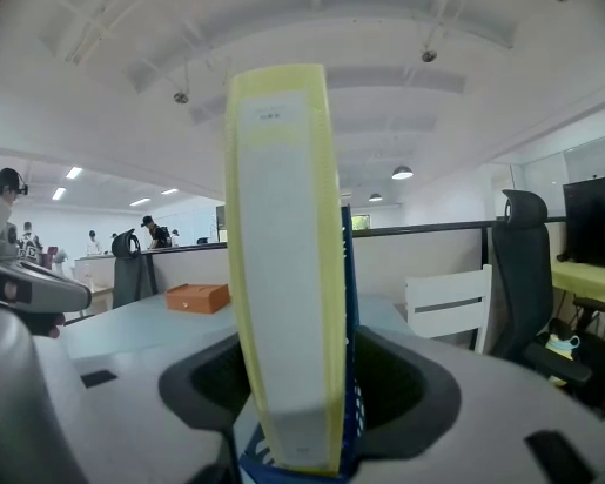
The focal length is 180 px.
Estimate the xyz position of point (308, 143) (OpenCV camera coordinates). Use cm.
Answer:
(0.2, -3.9, 6.6)

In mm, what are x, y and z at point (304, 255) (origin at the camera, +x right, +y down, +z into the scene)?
(1, 5, 68)

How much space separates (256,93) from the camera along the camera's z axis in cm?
6.5

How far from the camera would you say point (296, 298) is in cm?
6.8

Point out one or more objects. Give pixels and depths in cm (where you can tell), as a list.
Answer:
- holder [282,481]
- folder [282,262]: 6.8 cm

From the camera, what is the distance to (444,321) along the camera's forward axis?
1.616 feet

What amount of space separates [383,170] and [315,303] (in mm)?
6034

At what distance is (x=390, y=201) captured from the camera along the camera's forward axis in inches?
215.68

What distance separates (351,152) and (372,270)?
4.706 metres

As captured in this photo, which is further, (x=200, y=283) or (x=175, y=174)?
(x=175, y=174)

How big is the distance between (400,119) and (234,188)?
4.514 meters

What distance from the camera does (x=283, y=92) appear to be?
65 mm

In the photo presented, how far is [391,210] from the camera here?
5442 mm

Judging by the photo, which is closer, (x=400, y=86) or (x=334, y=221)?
(x=334, y=221)

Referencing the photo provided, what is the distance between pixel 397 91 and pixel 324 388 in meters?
3.973

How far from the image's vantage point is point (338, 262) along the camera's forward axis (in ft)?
0.229

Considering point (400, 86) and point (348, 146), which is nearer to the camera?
point (400, 86)

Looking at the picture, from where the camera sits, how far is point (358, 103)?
9.333 feet
